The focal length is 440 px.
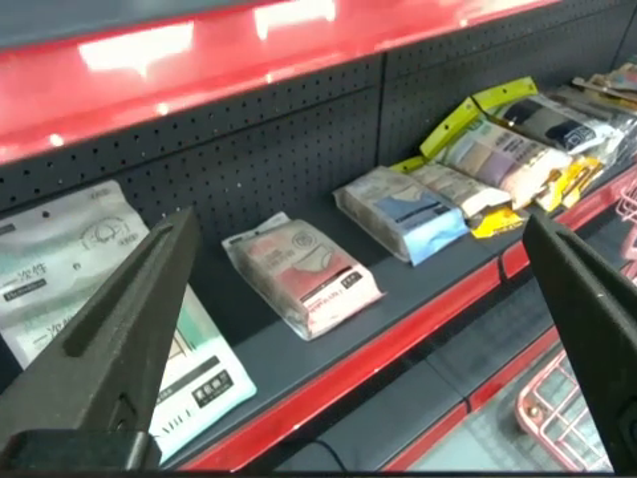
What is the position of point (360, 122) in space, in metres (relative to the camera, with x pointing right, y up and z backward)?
(0.072, 0.198, -0.749)

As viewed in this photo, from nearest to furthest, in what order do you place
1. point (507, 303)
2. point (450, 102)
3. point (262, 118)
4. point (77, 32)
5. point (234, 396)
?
point (77, 32), point (234, 396), point (262, 118), point (450, 102), point (507, 303)

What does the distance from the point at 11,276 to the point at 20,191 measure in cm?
9.9

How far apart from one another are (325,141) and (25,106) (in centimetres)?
56.9

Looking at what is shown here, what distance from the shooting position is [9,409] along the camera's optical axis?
0.234 feet

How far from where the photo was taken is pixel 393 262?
0.65 metres

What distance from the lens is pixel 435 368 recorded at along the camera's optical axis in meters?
0.95

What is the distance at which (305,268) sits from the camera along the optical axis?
1.957 ft

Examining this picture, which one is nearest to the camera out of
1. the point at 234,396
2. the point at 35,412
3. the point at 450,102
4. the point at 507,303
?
the point at 35,412

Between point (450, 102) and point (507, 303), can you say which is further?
point (507, 303)

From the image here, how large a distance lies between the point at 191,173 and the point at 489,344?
76.3cm

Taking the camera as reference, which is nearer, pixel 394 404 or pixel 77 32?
pixel 77 32

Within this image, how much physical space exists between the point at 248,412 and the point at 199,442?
0.06 meters

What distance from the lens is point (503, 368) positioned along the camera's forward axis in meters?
0.95

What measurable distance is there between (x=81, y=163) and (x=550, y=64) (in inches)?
37.38

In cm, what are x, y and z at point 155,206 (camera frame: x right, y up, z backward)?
(-23.0, 4.5, -62.1)

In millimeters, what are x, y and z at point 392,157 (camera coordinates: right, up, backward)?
(141, 155, -832)

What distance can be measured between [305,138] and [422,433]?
2.028 feet

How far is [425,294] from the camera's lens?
1.993 feet

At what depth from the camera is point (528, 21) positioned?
2.759ft

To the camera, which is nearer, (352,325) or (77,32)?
(77,32)

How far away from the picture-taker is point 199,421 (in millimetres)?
456

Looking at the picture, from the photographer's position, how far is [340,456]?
2.710 ft
